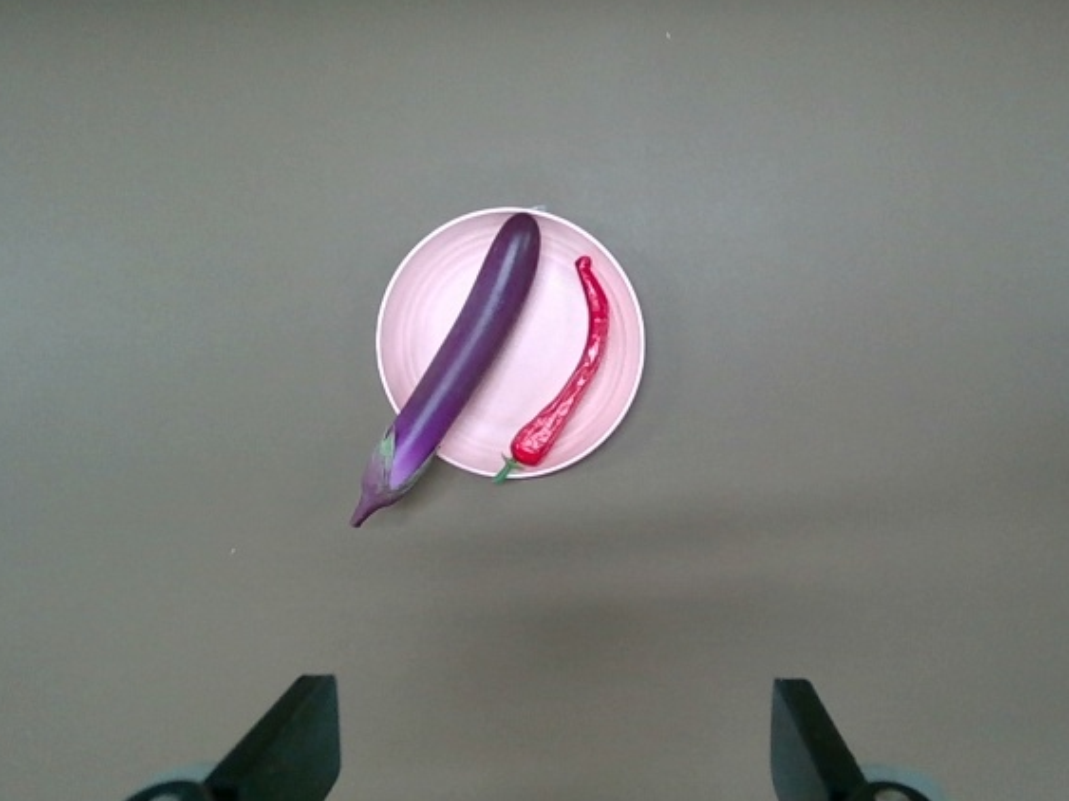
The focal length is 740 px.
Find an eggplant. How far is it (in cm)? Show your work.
Position in the image: (405, 450)
Opposite edges: (374, 511), (536, 224)
Apparent size = sqrt((536 - 374)**2 + (511 - 224)**2) = 330 px
True size ~ 23.8 cm
Distance from the camera = focal length * true size / apparent size = 740 * 23.8 / 330 = 53.4 cm
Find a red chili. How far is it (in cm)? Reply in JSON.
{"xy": [532, 441], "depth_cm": 54.4}
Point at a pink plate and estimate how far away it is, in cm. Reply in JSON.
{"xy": [431, 283], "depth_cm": 54.9}
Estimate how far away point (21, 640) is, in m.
0.596
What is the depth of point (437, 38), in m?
0.547
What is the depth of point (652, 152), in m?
0.551
